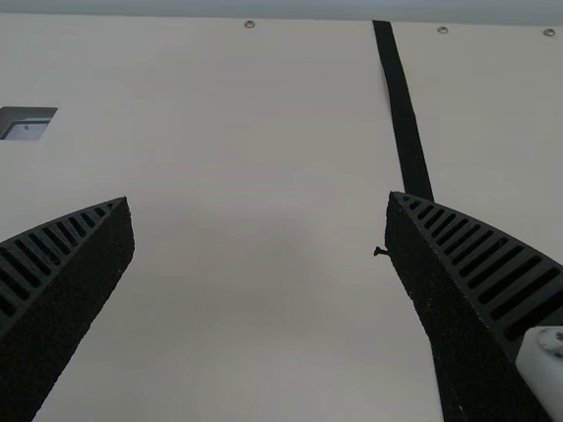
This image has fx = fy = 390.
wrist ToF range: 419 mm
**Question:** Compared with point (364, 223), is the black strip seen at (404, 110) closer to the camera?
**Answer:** No

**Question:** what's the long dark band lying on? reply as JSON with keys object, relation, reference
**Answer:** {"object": "black strip", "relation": "on", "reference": "pale flat surface"}

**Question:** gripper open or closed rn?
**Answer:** open, jaws well apart

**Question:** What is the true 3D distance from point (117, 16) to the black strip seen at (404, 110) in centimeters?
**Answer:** 44.1 centimeters

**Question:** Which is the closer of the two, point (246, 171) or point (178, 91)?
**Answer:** Point (246, 171)

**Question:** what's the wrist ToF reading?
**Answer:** The wrist ToF reads 419 mm.

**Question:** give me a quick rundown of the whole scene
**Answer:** Two black ribbed gripper fingers reach in over a pale, mostly bare flat surface. A black strip runs down the right side, and there's a small grey cutout near the left edge. A few round metal fittings sit along the far edge.

